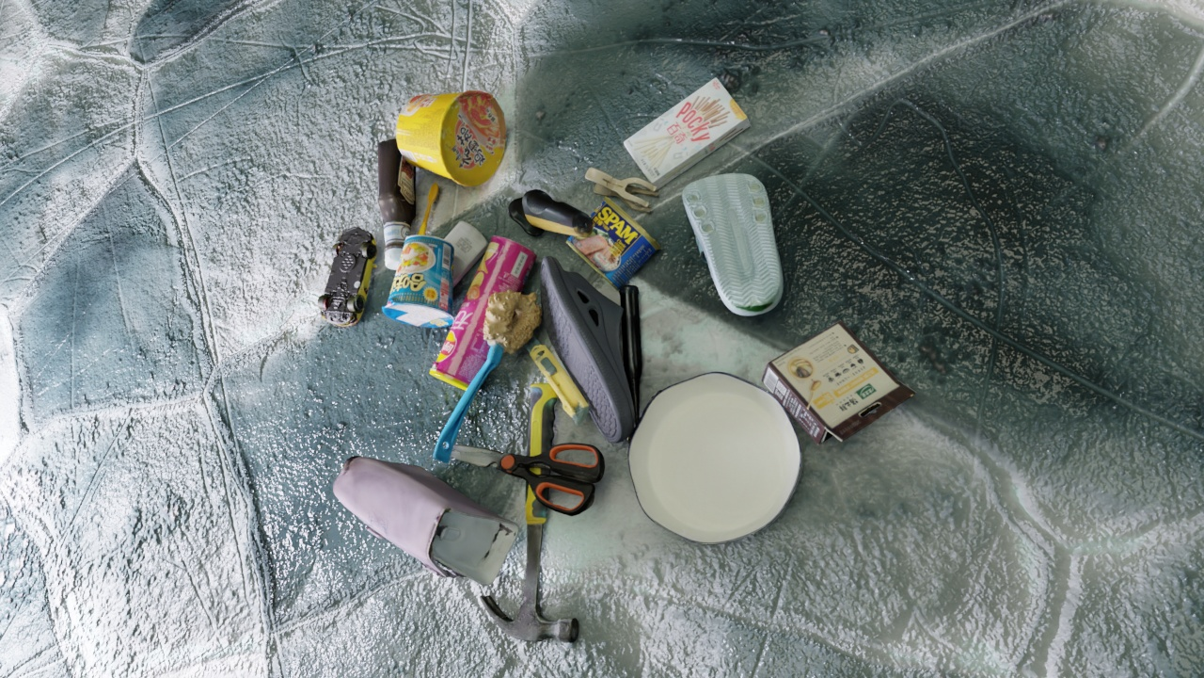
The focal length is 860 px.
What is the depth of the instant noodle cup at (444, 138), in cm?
127.1
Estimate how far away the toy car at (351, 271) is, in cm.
130.4
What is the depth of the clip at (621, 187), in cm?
118.9
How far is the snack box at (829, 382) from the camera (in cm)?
98.4
